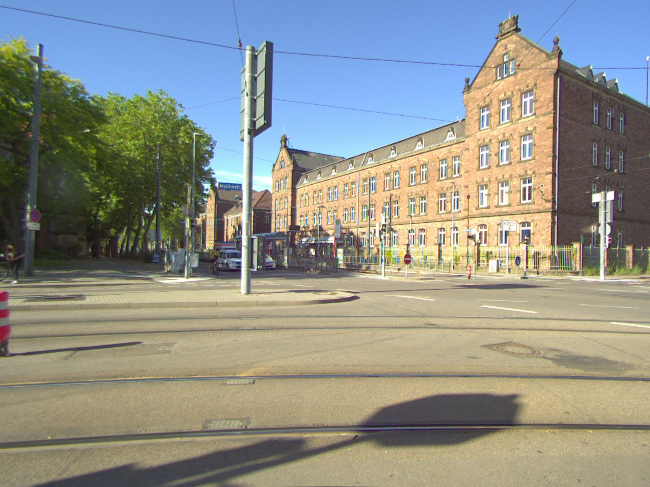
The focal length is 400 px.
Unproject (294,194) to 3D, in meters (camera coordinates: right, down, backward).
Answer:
(-5.94, -9.19, -78.56)

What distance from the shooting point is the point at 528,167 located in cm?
3572

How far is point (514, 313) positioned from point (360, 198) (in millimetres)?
51066

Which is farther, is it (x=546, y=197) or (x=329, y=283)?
(x=546, y=197)

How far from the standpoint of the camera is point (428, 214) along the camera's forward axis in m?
47.7

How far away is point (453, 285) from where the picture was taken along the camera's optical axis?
53.0 feet

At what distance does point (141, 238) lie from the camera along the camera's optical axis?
48300 millimetres

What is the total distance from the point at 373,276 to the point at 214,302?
12284 millimetres

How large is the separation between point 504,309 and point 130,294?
30.4ft

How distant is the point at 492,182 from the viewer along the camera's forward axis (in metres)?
38.9

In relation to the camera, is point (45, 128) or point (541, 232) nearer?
point (45, 128)

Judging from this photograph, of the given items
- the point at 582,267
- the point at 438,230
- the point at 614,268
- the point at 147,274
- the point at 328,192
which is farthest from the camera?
the point at 328,192

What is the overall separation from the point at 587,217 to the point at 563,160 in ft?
21.0

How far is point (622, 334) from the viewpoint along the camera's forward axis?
6945 mm

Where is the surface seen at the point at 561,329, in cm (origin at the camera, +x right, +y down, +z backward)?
(441, 154, -736)

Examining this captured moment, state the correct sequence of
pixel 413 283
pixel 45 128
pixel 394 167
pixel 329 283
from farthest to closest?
pixel 394 167 → pixel 45 128 → pixel 413 283 → pixel 329 283

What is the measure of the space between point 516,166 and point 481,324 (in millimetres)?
33497

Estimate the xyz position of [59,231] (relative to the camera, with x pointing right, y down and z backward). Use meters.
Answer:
(-37.38, -1.66, -57.06)

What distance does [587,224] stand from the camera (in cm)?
3738

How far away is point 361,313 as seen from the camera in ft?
28.7

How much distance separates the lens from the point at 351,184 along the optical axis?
62.9 metres

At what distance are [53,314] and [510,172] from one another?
1489 inches

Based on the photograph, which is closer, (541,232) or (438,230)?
(541,232)
